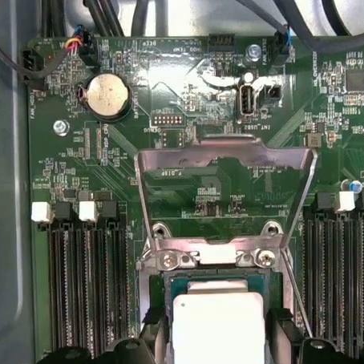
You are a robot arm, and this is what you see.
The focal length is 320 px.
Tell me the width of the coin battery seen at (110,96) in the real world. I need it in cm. 2.1 cm.
